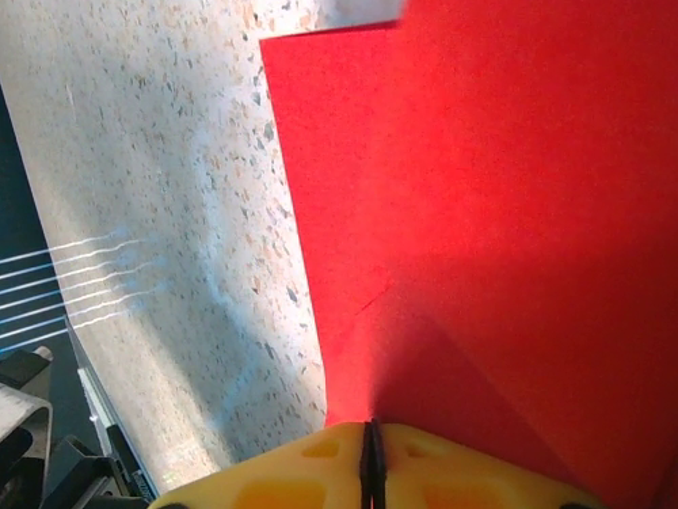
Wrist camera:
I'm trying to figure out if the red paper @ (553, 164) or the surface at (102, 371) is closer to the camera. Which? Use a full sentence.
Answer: Depth-wise, of the red paper @ (553, 164) and the surface at (102, 371), the nearer is the red paper @ (553, 164).
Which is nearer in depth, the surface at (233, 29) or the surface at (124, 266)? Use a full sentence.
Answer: For the surface at (233, 29) versus the surface at (124, 266), closer to the camera is the surface at (233, 29).
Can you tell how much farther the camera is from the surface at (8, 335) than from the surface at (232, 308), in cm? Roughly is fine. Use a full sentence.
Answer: How much farther the surface at (8, 335) is than the surface at (232, 308) from the camera: 50 cm.
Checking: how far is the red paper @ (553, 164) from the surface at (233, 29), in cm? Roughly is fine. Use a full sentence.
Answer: The real-world distance between the red paper @ (553, 164) and the surface at (233, 29) is approximately 8 cm.
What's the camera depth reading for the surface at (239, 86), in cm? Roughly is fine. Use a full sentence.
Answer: The range from the camera to the surface at (239, 86) is 11 cm.
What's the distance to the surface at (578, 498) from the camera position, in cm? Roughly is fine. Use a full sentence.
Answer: In camera coordinates, the surface at (578, 498) has a depth of 6 cm.
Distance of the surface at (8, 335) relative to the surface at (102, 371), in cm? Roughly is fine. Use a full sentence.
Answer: The vector from the surface at (102, 371) to the surface at (8, 335) has a length of 24 cm.
